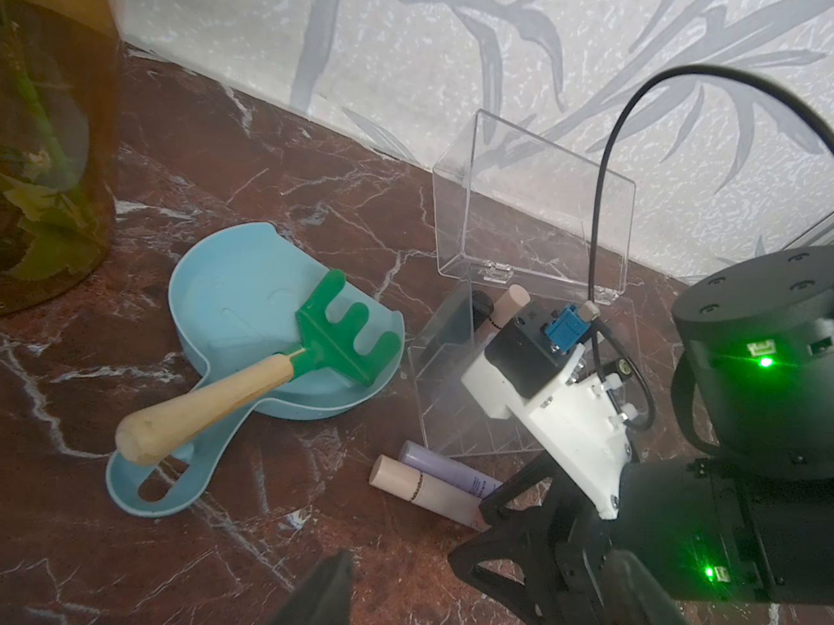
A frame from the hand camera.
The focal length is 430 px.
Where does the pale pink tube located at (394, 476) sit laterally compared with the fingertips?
left by 5.0cm
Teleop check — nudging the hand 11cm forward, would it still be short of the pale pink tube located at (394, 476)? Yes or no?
yes
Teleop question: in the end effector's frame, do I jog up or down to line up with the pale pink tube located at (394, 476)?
down
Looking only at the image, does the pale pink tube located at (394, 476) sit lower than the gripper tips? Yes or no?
no
